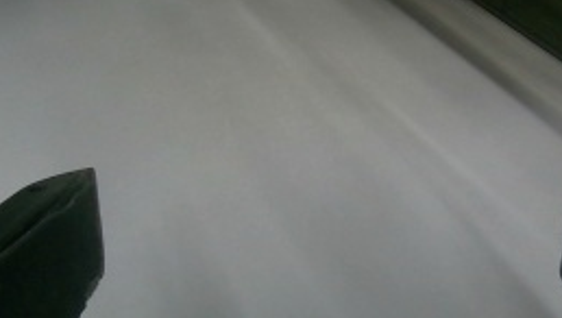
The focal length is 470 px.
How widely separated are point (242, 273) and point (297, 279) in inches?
0.74

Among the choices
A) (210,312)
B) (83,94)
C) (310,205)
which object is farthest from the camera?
(83,94)

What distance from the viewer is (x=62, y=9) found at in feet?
0.845

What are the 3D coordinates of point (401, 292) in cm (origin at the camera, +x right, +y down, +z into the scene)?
(4.1, 4.5, 15.8)

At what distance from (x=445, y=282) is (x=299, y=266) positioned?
50 mm

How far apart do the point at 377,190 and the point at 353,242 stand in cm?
2.6

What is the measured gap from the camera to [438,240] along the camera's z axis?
17.1 cm

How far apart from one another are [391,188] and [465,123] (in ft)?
0.169

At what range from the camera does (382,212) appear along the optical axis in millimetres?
178

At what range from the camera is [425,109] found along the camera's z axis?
212 mm

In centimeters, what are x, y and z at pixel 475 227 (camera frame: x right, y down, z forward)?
(7.2, 2.5, 17.4)

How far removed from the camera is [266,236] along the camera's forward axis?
171 millimetres

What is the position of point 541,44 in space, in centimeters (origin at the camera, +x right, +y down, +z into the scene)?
(13.3, -5.8, 23.9)

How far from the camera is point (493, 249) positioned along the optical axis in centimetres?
16.9

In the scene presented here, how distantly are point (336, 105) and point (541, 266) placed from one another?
0.338 ft

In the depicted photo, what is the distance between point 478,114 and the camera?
21.1 cm

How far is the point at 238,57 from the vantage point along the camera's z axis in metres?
0.234

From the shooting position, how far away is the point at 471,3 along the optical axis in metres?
0.265

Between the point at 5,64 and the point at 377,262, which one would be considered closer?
the point at 377,262

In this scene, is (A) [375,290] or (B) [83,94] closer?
(A) [375,290]

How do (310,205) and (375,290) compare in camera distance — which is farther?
(310,205)

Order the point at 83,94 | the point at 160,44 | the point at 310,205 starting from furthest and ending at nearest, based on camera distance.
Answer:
the point at 160,44
the point at 83,94
the point at 310,205

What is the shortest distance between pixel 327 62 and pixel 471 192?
93 mm
